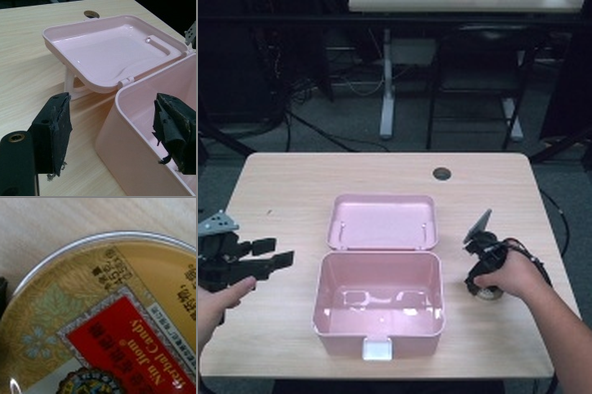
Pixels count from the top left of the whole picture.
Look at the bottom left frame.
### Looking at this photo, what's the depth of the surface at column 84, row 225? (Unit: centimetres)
9 centimetres.

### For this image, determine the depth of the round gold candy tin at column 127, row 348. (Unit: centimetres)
8 centimetres.

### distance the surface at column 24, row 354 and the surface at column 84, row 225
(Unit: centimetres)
4 centimetres.

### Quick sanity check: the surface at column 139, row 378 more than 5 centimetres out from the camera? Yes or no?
Yes.

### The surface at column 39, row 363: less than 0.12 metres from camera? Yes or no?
Yes.

